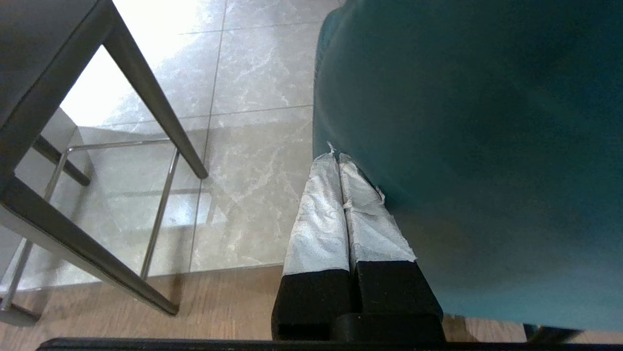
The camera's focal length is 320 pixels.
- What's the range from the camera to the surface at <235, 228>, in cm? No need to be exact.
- approx. 92 cm
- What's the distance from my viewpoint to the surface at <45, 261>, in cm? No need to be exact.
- approx. 86 cm
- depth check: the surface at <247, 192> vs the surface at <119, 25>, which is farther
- the surface at <247, 192>
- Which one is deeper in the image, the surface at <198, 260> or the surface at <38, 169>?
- the surface at <38, 169>
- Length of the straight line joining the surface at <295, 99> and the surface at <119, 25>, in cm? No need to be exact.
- approx. 73 cm
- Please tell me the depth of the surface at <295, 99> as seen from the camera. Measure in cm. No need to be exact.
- approx. 125 cm
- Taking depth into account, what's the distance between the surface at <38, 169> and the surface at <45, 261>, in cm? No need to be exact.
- approx. 36 cm
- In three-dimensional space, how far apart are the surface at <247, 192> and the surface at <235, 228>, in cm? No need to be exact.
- approx. 13 cm
